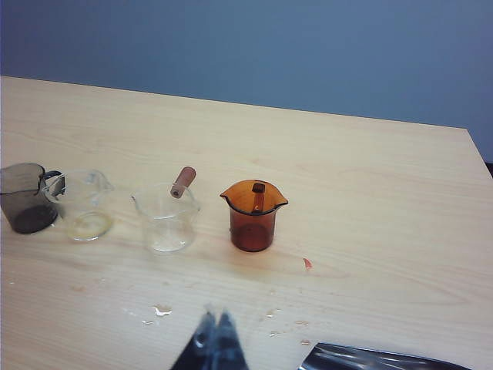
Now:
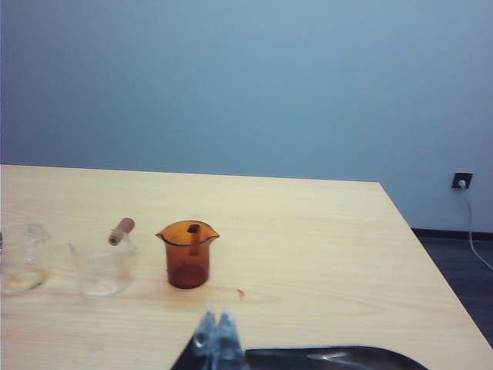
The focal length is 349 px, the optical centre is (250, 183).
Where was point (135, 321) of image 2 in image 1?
[201, 284]
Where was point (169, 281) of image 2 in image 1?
[232, 242]
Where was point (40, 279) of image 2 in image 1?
[106, 226]
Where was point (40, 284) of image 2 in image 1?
[106, 231]
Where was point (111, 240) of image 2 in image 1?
[173, 193]
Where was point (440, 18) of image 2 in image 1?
out of view
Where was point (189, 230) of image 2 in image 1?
[253, 190]
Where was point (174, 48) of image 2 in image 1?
out of view
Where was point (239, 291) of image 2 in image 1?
[305, 261]
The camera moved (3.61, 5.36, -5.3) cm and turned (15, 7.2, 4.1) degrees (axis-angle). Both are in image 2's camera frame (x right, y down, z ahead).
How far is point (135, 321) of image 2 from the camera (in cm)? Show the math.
Same point in image 1: (201, 284)
Lens distortion: small
With the camera's turn undone = (201, 284) rotated by (-15, -7.2, -4.1) degrees = (158, 404)
Disparity in y = 404 - 321 = 83 px
Pixels from centre = 404 - 183 = 221 px
Depth = (focal length × move down - pixels from centre × move ahead) / disparity = (349 × 5.36 - 221 × (-5.3)) / 83 = (1870.64 - (-1171.3)) / 83 = 3041.94 / 83 = 36.6 cm
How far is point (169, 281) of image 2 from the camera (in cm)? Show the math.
Same point in image 1: (232, 242)
Lens distortion: small
With the camera's turn undone = (232, 242) rotated by (-15, -7.2, -4.1) degrees = (192, 347)
Disparity in y = 347 - 281 = 66 px
Pixels from centre = 347 - 183 = 164 px
Depth = (focal length × move down - pixels from centre × move ahead) / disparity = (349 × 5.36 - 164 × (-5.3)) / 66 = (1870.64 - (-869.2)) / 66 = 2739.84 / 66 = 41.5 cm
